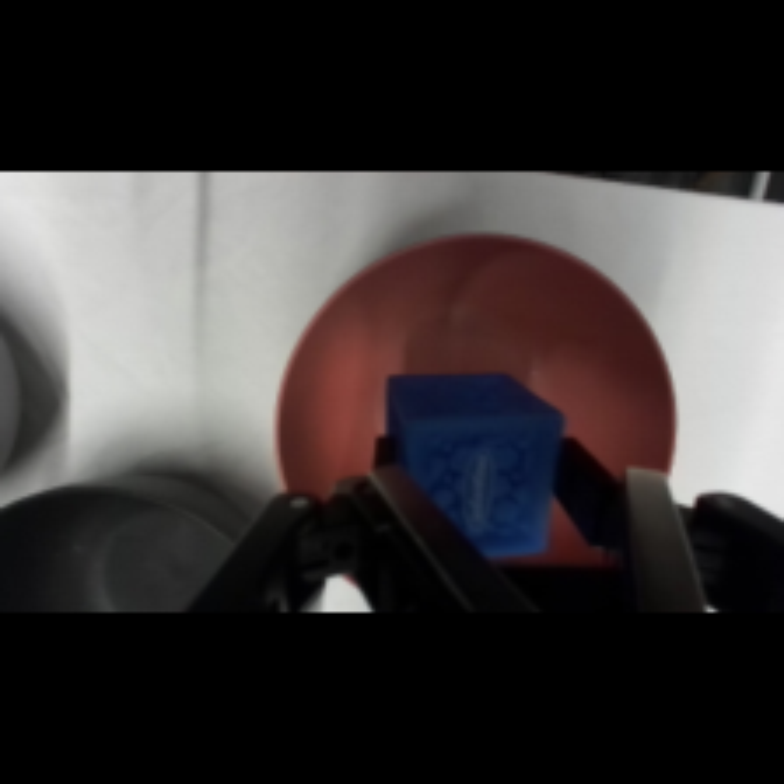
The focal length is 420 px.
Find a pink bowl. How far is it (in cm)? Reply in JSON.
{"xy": [530, 313], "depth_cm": 21.7}
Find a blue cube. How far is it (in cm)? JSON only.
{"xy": [484, 449], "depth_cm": 13.2}
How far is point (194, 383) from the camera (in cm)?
23.9
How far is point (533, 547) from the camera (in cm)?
13.9
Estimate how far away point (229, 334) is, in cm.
23.4
